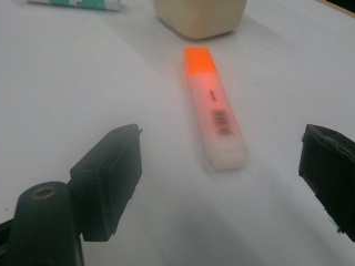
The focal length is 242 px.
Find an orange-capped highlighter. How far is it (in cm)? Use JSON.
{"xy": [214, 109], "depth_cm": 16.3}
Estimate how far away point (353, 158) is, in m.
0.07
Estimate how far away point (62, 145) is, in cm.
14.5
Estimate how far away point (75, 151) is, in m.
0.14
